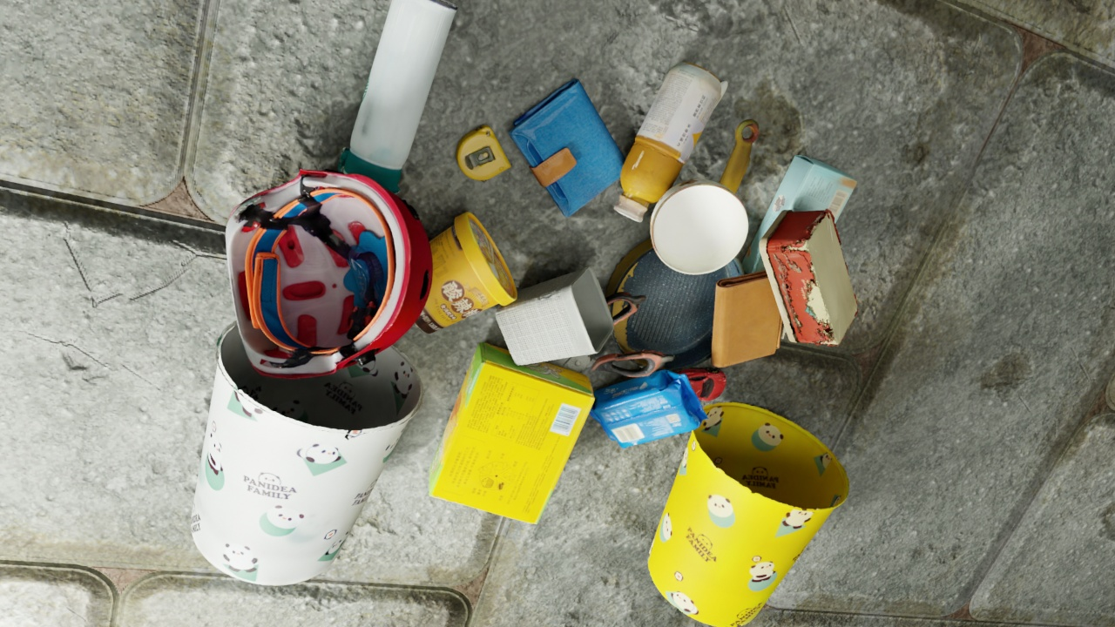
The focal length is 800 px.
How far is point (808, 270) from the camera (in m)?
0.972
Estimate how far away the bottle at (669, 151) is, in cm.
95.0
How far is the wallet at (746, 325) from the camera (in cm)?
107.1
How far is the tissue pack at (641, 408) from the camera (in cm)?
111.0
